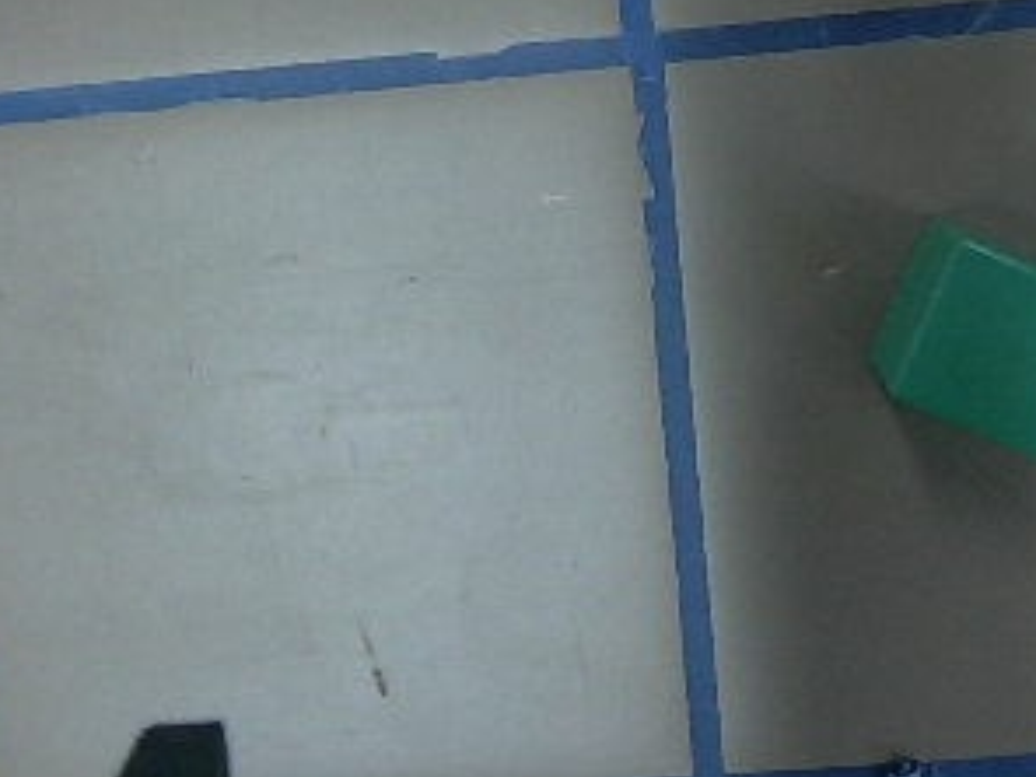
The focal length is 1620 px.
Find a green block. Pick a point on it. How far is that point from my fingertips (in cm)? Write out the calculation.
Where the fingertips would meet: at (712, 749), depth ~ 16.0 cm
Green block: at (992, 337), depth ~ 45.0 cm
Ahead = object depth - fingertip depth = 45.0 - 16.0 = 29.0 cm
Right of the fingertips ~ 10.0 cm
Down from the fingertips ~ -1.0 cm
Straight-line distance = sqrt(ahead**2 + right**2 + down**2) = sqrt(29.0**2 + 10.0**2 + (-1.0)**2) = 30.7 cm
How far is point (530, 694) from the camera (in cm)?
51.9
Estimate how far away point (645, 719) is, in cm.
51.9
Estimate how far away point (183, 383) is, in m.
0.511
